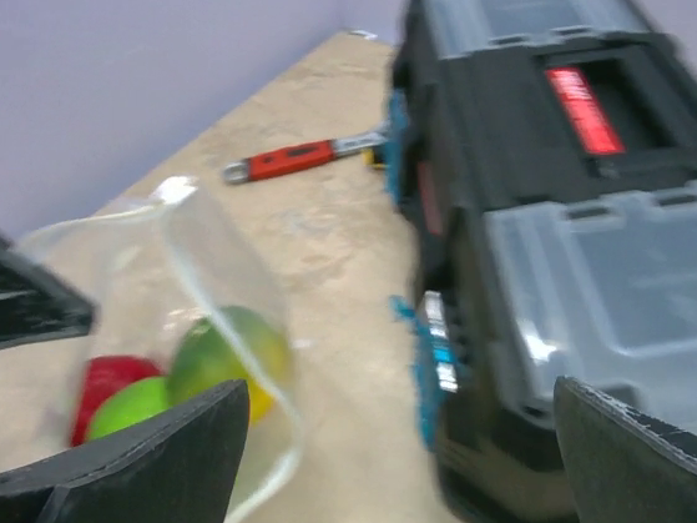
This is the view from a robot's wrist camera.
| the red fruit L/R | left |
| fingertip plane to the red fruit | 13.0 cm |
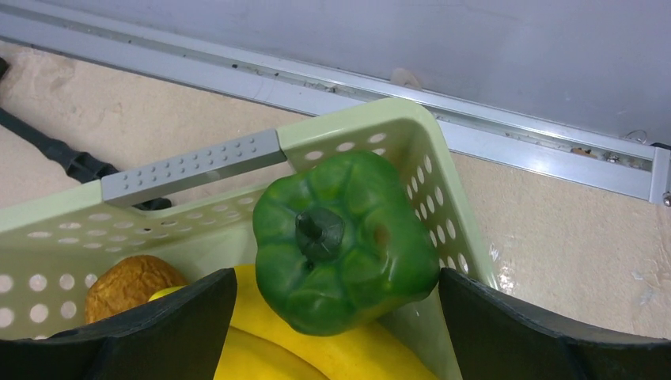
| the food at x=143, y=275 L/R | left |
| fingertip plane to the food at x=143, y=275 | 2.3 cm |
